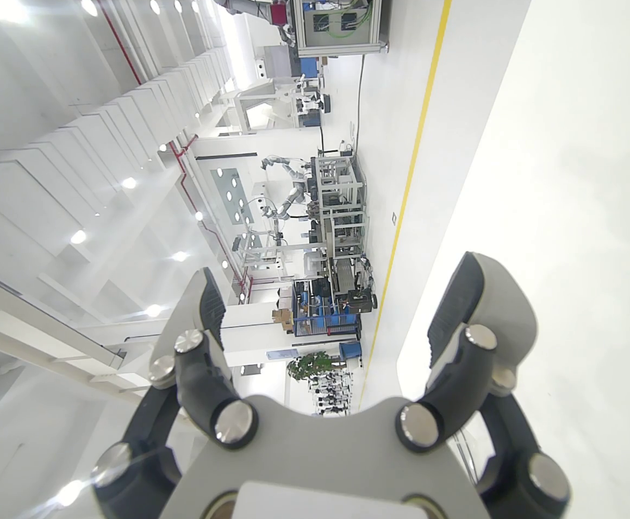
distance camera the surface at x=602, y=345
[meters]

0.18

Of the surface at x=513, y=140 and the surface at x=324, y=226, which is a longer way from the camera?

surface at x=324, y=226

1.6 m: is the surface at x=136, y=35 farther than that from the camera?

Yes

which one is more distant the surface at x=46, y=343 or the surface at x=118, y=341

surface at x=118, y=341

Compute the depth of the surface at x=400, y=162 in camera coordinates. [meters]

2.40

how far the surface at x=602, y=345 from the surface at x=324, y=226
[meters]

4.13

